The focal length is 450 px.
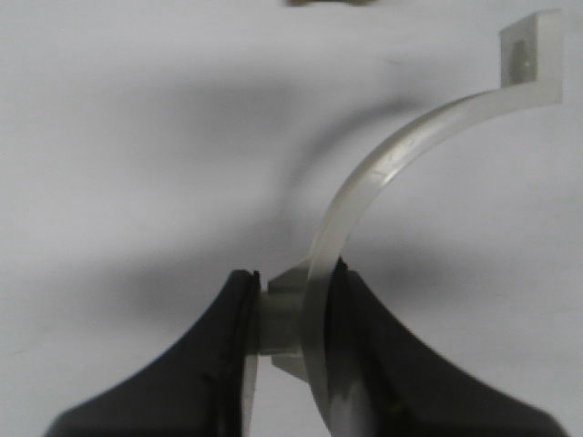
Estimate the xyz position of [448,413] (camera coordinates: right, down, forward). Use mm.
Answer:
(21, 29, 60)

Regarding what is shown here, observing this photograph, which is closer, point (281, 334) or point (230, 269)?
point (281, 334)

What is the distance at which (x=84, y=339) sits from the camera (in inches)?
6.80

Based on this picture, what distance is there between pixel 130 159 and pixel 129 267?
0.04m

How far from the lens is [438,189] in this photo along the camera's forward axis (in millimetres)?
187

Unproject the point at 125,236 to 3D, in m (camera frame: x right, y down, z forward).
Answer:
(-0.064, 0.014, 0.171)

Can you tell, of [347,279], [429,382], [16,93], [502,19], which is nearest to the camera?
[429,382]

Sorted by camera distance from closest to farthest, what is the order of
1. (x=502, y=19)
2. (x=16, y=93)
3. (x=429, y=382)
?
(x=429, y=382) → (x=16, y=93) → (x=502, y=19)

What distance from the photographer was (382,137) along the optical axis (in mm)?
181

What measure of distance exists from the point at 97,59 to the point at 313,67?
0.08m

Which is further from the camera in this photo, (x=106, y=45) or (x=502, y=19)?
(x=502, y=19)

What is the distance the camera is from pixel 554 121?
191mm

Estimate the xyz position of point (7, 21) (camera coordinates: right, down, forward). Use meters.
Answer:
(-0.099, -0.062, 0.157)

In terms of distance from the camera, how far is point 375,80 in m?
0.18

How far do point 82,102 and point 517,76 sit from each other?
5.62 inches

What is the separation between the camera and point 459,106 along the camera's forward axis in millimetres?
113

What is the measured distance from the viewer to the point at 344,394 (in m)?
0.09

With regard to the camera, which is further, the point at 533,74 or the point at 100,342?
the point at 100,342

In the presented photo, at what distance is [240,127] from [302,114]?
0.082ft

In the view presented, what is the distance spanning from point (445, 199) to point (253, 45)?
0.10 m

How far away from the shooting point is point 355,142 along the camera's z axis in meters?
0.18

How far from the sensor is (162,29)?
16.4 centimetres

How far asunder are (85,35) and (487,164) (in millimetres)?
165
